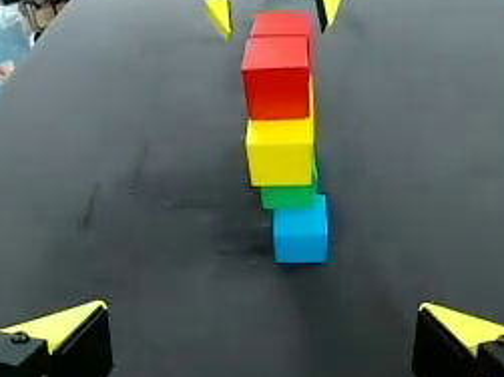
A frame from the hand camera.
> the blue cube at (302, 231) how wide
Roughly 30mm
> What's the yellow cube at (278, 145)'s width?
Roughly 30mm
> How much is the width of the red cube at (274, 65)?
Roughly 30mm
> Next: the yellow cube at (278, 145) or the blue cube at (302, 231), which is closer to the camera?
The yellow cube
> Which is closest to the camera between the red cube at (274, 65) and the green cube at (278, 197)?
The red cube
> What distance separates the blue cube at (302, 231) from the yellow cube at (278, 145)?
Roughly 59mm
